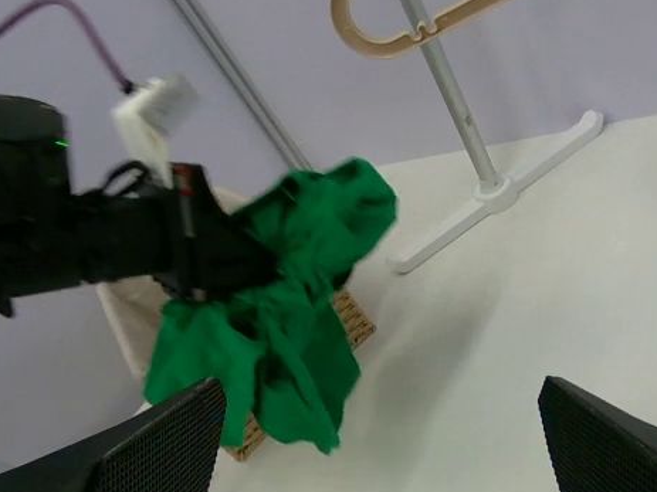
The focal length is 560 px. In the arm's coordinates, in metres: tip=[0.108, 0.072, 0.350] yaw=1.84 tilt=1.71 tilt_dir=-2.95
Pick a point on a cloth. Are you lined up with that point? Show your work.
Cloth: at (273, 343)
Going straight down, the gripper lands: below the image
Offset right in the image ≈ -0.156 m
Offset up in the image ≈ 0.202 m
Image right, in the arm's axes = (cos(yaw), sin(yaw)) = (cos(1.84), sin(1.84)) = (-0.266, 0.964)
Image up, in the arm's axes = (-sin(yaw), cos(yaw)) = (-0.964, -0.266)
Move = offset right · image right + offset up · image up = -0.156 · (-0.266, 0.964) + 0.202 · (-0.964, -0.266) = (-0.153, -0.204) m
Goal = tip + move = (0.108, 0.072) + (-0.153, -0.204) = (-0.045, -0.132) m
Length of the move = √((-0.153)² + (-0.204)²) = 0.255 m
Lined up (within 0.02 m)? 0.255 ≥ 0.02, so no
